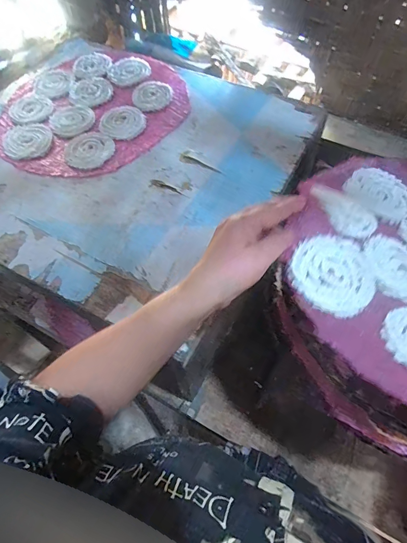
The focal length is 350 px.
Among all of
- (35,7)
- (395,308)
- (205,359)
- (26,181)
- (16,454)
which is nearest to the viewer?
(16,454)

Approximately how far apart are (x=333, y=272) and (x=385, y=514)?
441 mm

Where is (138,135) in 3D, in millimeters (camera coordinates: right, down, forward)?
(-114, -238, 620)

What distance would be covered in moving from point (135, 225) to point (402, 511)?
58.8 cm

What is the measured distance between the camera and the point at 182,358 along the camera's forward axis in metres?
0.420

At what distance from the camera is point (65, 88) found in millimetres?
680

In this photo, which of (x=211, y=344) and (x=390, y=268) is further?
(x=211, y=344)

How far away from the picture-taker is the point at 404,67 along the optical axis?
0.696 m

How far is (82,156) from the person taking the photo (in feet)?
1.927

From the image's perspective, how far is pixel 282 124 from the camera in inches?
24.03

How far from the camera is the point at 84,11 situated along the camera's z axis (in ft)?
3.044

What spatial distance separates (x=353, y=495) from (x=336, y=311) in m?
0.401

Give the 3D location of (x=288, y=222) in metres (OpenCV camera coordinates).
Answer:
(0.081, -0.046, 0.338)

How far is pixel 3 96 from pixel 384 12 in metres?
0.733

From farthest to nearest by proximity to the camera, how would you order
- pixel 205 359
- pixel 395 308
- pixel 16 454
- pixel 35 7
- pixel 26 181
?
pixel 35 7 > pixel 205 359 > pixel 26 181 > pixel 395 308 > pixel 16 454

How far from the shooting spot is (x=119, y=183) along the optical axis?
57.0cm

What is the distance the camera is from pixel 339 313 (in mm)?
308

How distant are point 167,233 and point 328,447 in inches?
17.03

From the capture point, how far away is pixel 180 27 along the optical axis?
957 millimetres

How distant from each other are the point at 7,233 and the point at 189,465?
41.1 centimetres

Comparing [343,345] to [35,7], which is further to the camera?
[35,7]

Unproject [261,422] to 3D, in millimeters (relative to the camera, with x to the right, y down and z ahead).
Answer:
(98, 256, 601)

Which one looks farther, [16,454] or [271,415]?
[271,415]
